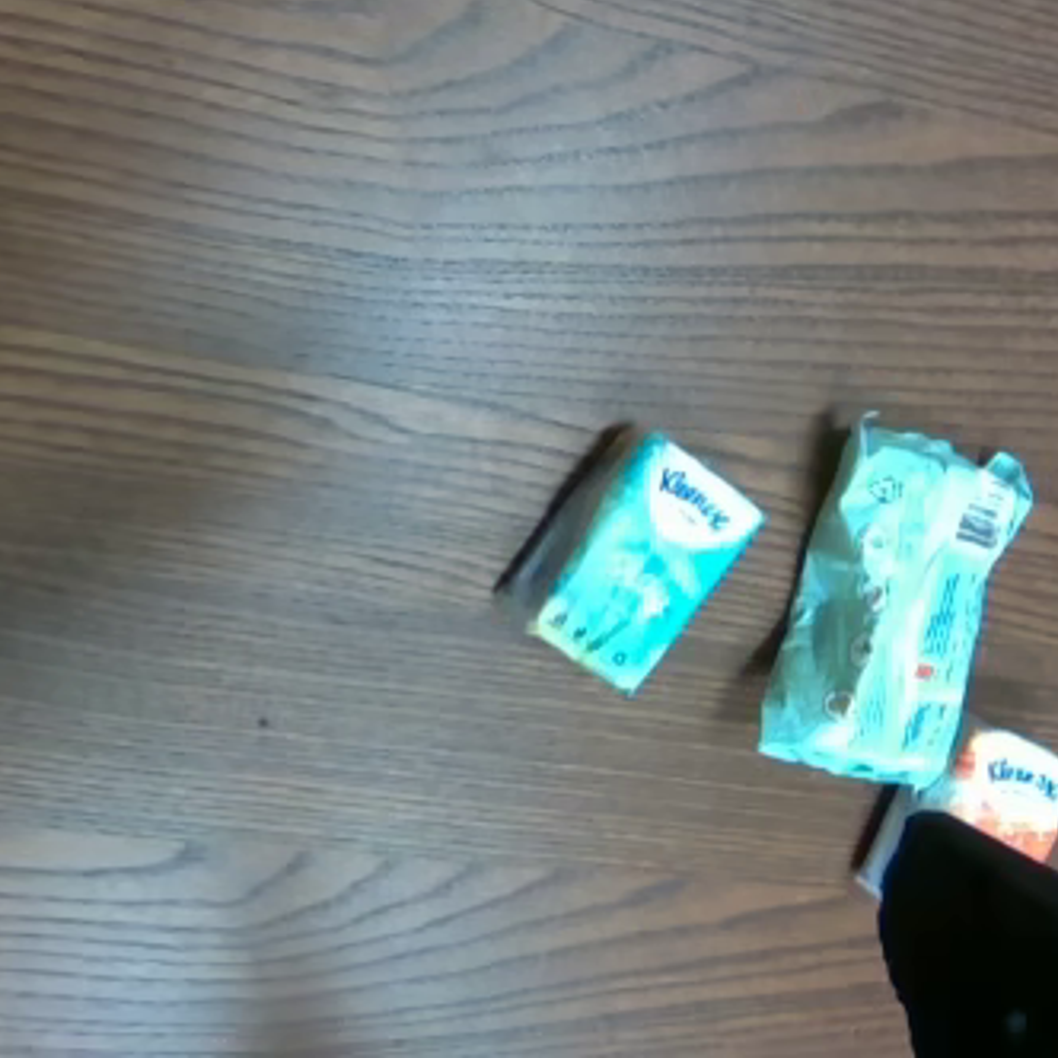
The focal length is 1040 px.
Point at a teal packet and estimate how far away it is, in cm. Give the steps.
Position in the image: (916, 527)
Endpoints: (848, 775), (944, 441)
Span in pixels = sqrt((944 - 848)^2 + (775 - 441)^2) = 348 px
Actual span ≈ 11.6 cm
Depth = focal length * actual span / span in pixels = 1040 * 11.6 / 348 = 34.7 cm
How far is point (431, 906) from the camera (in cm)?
36.9
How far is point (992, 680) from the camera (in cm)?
39.0
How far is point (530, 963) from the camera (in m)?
0.380
